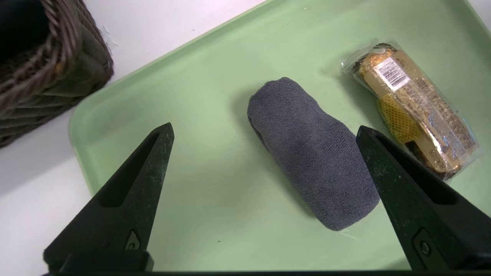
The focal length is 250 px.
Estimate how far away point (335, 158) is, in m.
0.177
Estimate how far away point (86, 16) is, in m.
0.212
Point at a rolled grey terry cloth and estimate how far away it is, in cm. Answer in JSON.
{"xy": [310, 153], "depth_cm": 17.7}
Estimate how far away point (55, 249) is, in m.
0.061
